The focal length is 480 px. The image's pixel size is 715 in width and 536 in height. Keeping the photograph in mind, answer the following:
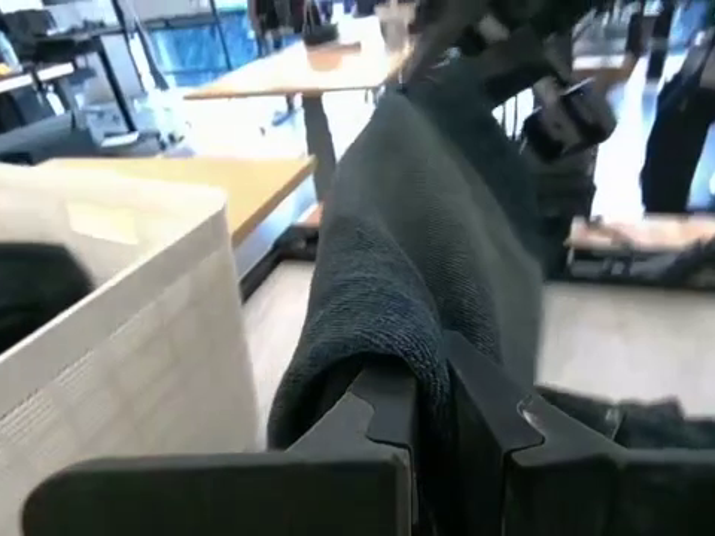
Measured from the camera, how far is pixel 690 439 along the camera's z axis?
0.35m

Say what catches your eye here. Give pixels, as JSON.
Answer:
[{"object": "trousers", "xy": [414, 255]}]

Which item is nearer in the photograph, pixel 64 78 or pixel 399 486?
pixel 399 486

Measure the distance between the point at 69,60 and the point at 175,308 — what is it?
12.373ft

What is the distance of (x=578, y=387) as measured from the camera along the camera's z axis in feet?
1.44

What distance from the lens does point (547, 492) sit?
0.151ft

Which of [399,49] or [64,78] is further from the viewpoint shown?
[64,78]

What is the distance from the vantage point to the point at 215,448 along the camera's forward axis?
36.8 centimetres

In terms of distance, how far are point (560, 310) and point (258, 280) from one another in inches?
15.38

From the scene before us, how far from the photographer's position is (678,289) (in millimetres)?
524

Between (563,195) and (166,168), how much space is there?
0.87 m

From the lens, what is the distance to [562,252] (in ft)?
1.88

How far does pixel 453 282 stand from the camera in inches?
5.22

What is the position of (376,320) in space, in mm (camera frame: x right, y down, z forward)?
(4, 10, 92)

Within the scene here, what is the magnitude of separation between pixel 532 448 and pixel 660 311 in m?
0.54

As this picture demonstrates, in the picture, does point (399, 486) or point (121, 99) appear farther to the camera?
point (121, 99)

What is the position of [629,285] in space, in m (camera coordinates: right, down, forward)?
(0.316, 0.020, 0.541)

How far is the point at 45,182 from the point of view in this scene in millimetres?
407
